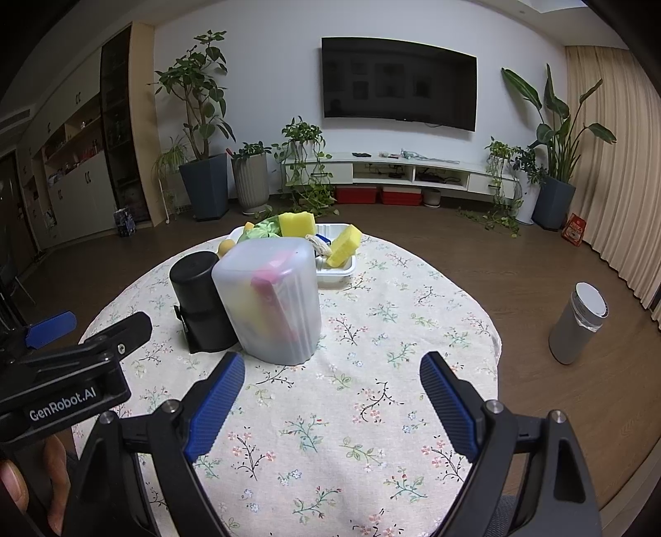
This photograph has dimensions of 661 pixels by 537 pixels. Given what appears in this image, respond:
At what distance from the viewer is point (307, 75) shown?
5.022 feet

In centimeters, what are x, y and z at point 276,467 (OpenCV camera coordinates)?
(-5.2, 17.2, 19.3)

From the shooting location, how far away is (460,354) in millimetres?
291

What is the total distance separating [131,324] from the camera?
0.349ft

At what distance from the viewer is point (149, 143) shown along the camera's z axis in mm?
1684

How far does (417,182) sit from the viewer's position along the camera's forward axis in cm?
182.4

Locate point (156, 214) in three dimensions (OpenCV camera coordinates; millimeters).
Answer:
(-1727, -721, 2003)

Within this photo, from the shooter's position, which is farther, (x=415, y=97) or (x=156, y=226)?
(x=156, y=226)

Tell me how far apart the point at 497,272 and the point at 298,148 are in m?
1.584

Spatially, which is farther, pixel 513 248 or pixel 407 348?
pixel 513 248

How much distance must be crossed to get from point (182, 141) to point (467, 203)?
270.6 centimetres

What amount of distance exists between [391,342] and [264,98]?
7.187 feet

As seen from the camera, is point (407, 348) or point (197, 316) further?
point (407, 348)

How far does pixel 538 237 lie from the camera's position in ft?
5.360

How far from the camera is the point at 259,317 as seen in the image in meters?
0.257

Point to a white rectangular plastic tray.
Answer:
(336, 270)

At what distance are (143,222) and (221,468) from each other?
8.852ft

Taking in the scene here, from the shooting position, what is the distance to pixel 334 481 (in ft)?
0.597
